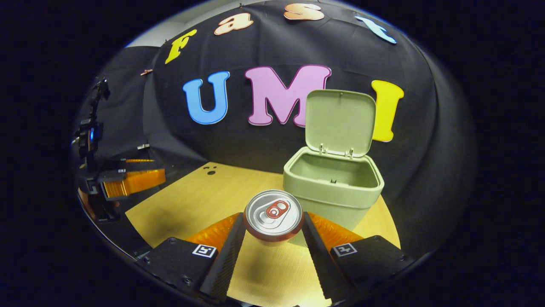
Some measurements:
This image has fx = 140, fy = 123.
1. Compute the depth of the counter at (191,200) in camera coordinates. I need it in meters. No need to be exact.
0.52 meters from the camera.
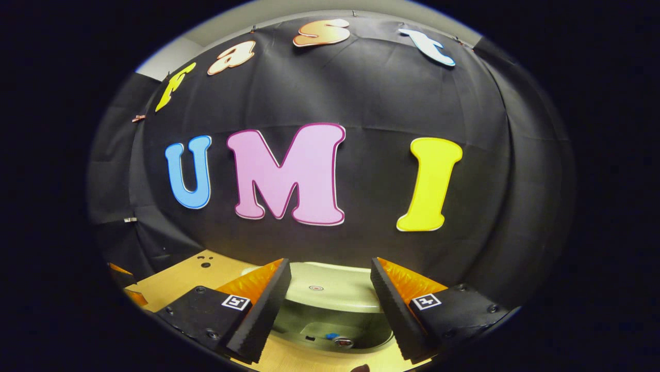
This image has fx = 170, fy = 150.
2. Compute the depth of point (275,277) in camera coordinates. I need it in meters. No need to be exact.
0.10 meters from the camera.
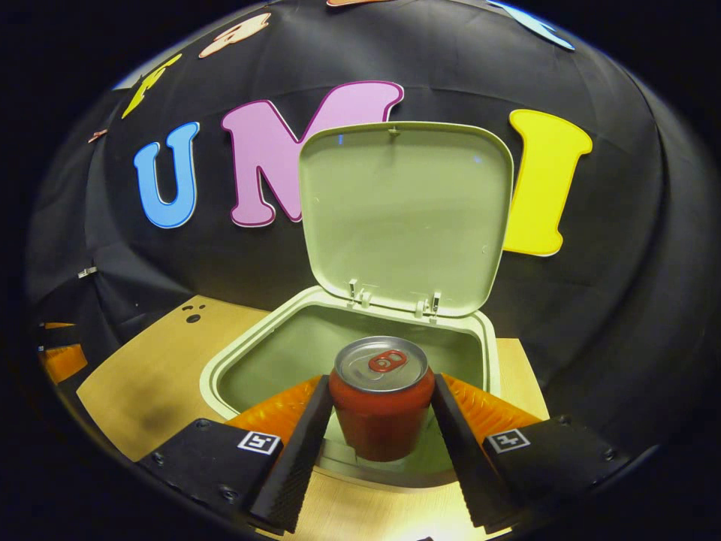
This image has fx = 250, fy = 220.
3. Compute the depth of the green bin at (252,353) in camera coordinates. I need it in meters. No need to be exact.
0.19 meters from the camera.
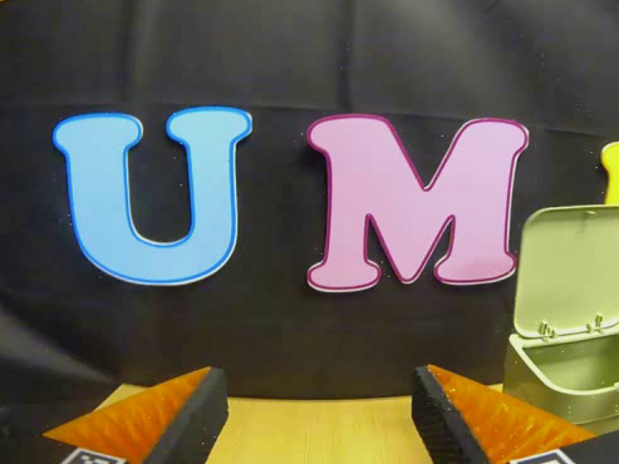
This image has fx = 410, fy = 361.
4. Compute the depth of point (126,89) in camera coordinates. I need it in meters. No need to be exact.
0.53 meters from the camera.
